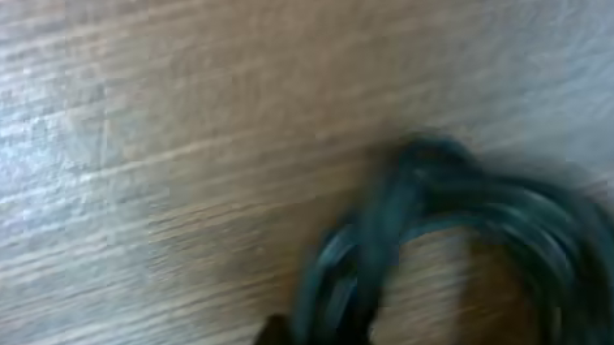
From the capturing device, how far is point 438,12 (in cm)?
10.0

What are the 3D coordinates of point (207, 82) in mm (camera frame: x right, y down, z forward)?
(-22, -20, 98)

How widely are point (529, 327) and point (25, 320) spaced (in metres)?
0.13

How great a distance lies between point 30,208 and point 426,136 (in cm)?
9.5

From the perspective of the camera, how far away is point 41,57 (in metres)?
0.09

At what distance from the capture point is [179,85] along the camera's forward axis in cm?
9.7

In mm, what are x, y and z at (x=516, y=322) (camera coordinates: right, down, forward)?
(57, 41, 112)

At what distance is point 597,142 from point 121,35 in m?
0.12

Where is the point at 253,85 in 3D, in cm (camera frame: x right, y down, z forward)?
(-1.2, -2.0, 9.9)

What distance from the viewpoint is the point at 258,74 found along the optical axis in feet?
0.32

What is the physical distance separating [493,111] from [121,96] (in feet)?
0.29

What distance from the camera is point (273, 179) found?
10.2 centimetres

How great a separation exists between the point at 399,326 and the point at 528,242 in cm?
3.9

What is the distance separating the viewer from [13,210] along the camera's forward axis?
0.10 m

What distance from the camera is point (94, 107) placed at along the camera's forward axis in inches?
3.78

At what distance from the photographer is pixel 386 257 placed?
0.10 meters

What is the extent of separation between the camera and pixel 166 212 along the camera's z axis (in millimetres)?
100
